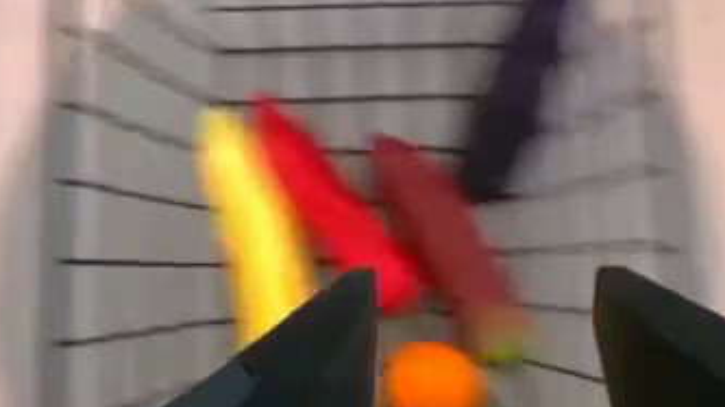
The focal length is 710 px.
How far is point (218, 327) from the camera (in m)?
0.356
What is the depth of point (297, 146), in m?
0.341
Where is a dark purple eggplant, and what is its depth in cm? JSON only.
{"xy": [501, 122], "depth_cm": 31.6}
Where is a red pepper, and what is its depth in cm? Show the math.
Pixel: (342, 223)
Endpoints: (256, 123), (412, 305)
Apparent size = sqrt((412 - 256)^2 + (305 - 123)^2) = 240 px
True size: about 11.5 cm
Depth = focal length * true size / apparent size = 710 * 11.5 / 240 = 34.0 cm
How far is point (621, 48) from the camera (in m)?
0.392
